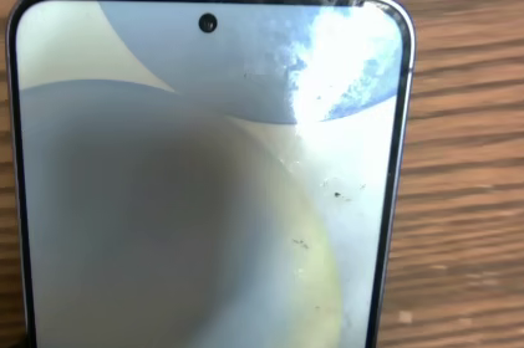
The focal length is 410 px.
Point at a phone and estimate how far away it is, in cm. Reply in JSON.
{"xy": [210, 112], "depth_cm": 7.8}
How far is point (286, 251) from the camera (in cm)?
8.4
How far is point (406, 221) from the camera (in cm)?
9.4
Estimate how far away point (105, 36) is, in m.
0.075
